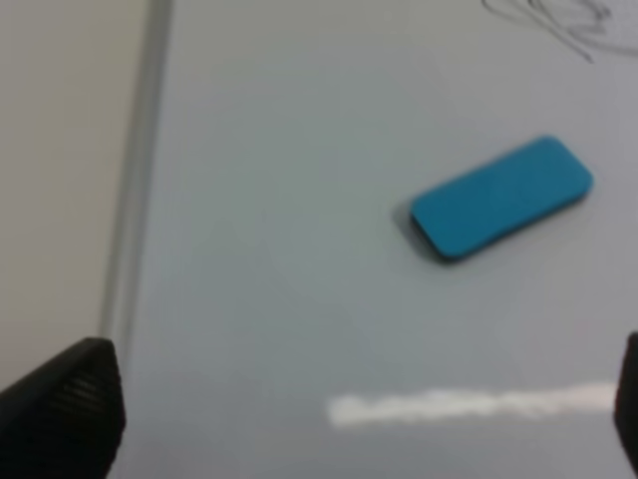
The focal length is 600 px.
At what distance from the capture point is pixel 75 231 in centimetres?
43.8

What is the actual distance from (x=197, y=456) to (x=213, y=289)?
0.102m

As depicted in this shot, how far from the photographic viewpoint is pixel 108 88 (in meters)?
0.509

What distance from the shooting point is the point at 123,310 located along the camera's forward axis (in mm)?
402

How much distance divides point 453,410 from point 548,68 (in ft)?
0.873

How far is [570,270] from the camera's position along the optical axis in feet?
1.227

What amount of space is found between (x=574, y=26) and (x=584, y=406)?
294 millimetres

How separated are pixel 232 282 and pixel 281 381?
7.4 cm

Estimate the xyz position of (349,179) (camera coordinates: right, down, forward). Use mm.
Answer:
(17, -45, 421)

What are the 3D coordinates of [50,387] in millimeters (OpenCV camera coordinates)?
(-45, 24, 101)

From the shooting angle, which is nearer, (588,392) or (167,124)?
(588,392)

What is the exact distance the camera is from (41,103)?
19.86 inches

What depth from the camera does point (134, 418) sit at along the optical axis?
1.172 feet

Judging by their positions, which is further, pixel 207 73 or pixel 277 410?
pixel 207 73

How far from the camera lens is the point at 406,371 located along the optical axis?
0.354m

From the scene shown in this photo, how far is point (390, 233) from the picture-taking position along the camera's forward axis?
398 millimetres

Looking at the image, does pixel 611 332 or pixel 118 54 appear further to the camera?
pixel 118 54

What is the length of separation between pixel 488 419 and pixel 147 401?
0.199 meters

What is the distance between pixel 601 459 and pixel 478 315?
0.324ft

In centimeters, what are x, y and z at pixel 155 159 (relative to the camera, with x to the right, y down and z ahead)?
(-12.6, -6.3, 45.3)

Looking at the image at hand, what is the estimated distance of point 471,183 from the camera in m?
0.383
